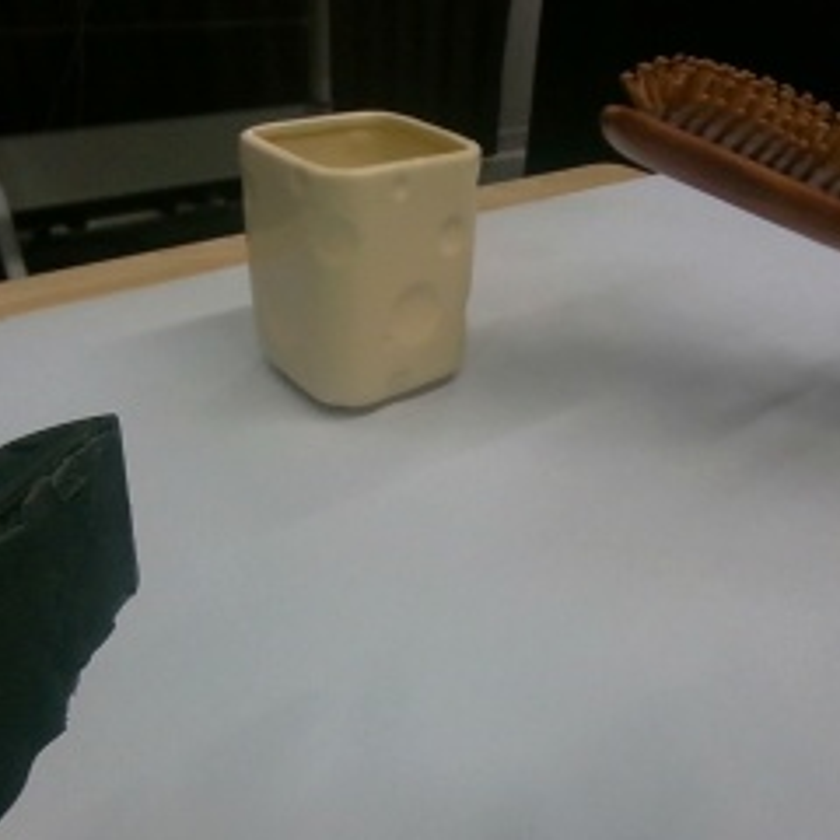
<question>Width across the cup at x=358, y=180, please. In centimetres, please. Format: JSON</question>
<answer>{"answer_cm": 9.7}</answer>
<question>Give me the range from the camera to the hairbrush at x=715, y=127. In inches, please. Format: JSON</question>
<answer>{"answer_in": 11.6}</answer>
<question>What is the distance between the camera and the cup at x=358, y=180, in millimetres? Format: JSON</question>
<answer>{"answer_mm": 282}</answer>
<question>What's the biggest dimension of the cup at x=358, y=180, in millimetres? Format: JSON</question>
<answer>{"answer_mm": 139}</answer>
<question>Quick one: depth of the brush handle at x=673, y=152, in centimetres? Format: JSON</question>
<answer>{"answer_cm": 29.3}</answer>
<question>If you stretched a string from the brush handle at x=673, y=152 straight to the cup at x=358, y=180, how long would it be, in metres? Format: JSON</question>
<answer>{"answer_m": 0.122}</answer>
